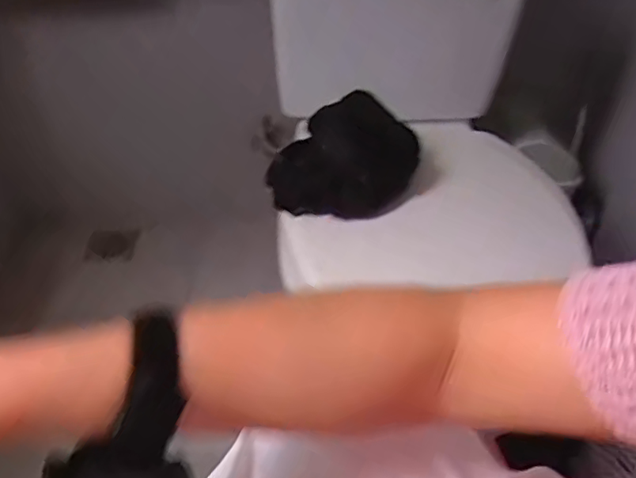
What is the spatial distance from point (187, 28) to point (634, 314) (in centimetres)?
123.1

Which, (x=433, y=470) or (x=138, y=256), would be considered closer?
(x=433, y=470)

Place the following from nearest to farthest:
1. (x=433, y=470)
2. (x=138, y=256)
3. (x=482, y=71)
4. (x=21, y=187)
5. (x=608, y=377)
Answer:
1. (x=608, y=377)
2. (x=433, y=470)
3. (x=482, y=71)
4. (x=21, y=187)
5. (x=138, y=256)

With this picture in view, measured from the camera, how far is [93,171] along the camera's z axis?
4.173 feet

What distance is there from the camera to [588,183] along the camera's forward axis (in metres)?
1.097

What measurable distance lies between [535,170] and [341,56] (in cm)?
42.8

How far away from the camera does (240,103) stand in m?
1.366

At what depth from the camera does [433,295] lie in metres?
0.304

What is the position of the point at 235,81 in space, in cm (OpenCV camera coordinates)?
(-18.8, -35.6, 132.9)

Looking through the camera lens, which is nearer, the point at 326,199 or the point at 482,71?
the point at 326,199

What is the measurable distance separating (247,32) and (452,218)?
683 millimetres

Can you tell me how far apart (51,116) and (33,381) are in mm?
1131

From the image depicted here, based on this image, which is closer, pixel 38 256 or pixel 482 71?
pixel 482 71

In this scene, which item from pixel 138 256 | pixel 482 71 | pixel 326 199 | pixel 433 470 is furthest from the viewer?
pixel 138 256

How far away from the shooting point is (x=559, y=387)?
268 millimetres

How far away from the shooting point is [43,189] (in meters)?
1.228

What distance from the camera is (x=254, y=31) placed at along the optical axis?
1.173m

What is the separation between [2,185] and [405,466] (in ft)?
3.555

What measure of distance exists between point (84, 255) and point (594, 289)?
125.2 cm

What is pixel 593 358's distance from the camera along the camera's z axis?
0.788 ft

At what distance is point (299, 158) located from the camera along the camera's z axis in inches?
27.08

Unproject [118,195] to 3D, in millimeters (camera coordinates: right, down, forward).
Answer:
(-448, -99, 1314)

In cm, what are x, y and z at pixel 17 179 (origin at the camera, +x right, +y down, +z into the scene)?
(-60.6, -12.0, 118.1)
